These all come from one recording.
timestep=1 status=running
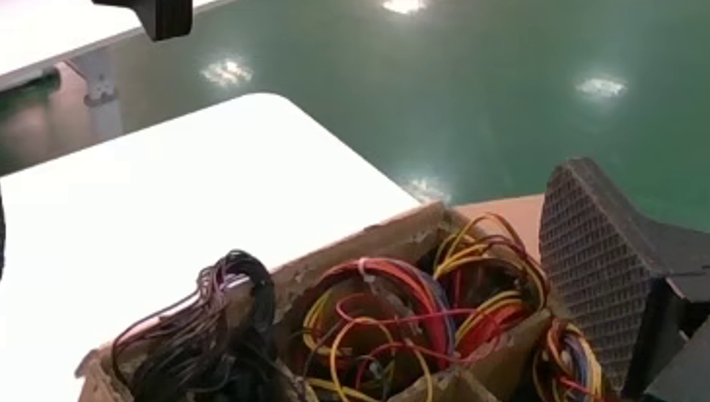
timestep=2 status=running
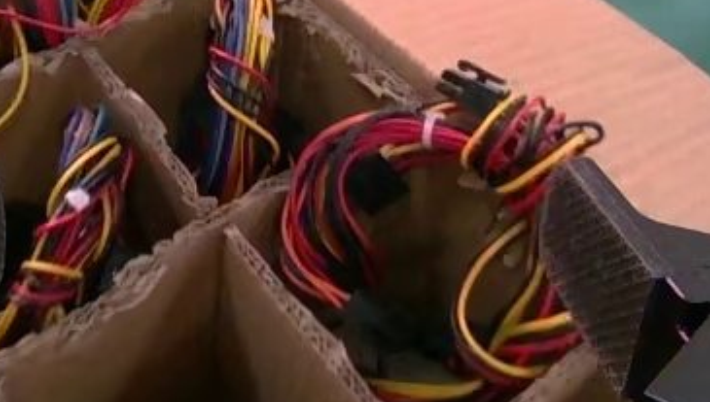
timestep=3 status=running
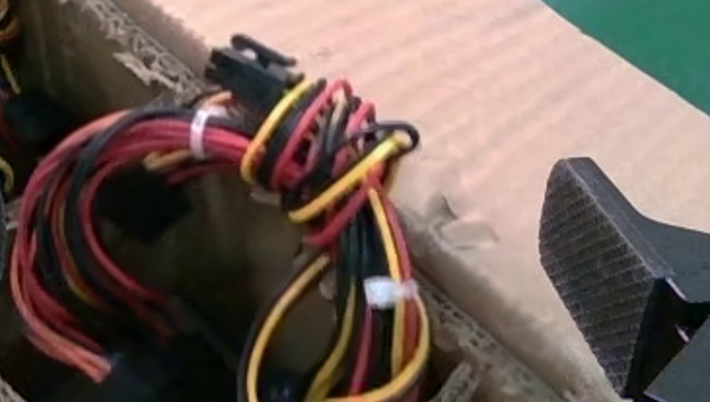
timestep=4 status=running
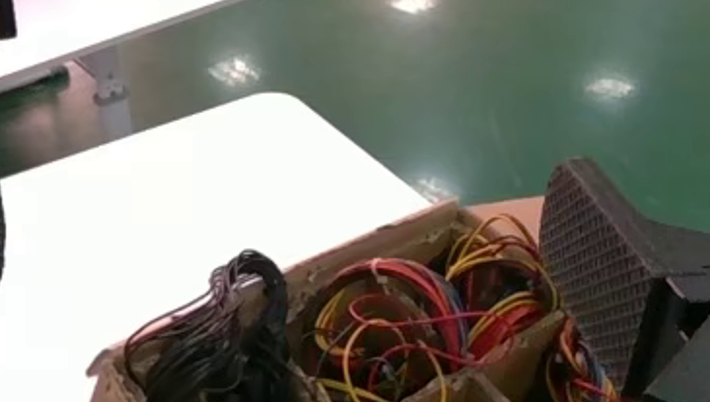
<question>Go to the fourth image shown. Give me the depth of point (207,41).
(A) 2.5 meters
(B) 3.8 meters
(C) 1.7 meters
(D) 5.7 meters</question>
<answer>A</answer>
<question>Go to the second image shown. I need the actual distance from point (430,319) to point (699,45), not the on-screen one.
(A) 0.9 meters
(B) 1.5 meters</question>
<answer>B</answer>
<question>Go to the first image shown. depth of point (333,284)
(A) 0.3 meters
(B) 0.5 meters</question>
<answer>B</answer>
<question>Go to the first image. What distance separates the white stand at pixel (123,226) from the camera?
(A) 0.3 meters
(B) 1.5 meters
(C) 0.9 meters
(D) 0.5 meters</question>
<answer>C</answer>
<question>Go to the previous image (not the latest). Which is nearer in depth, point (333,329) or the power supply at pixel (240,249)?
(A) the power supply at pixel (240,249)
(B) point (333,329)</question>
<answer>B</answer>
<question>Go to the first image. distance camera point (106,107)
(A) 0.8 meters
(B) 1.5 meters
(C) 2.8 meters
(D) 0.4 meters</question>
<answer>B</answer>
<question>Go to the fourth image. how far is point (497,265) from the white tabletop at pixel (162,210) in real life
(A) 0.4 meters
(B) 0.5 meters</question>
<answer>B</answer>
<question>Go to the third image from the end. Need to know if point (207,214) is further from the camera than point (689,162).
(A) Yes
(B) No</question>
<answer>B</answer>
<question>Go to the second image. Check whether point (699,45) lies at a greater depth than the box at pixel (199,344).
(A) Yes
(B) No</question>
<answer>A</answer>
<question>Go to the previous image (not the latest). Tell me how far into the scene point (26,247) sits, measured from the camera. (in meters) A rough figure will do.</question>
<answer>0.2 meters</answer>
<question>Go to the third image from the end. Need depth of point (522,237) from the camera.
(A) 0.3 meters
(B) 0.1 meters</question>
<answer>A</answer>
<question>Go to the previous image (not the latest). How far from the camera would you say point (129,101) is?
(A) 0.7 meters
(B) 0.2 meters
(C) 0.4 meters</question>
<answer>B</answer>
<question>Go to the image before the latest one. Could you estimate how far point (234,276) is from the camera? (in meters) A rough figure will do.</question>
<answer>0.2 meters</answer>
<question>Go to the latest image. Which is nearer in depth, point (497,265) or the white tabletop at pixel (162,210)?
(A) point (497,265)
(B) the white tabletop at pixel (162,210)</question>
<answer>A</answer>
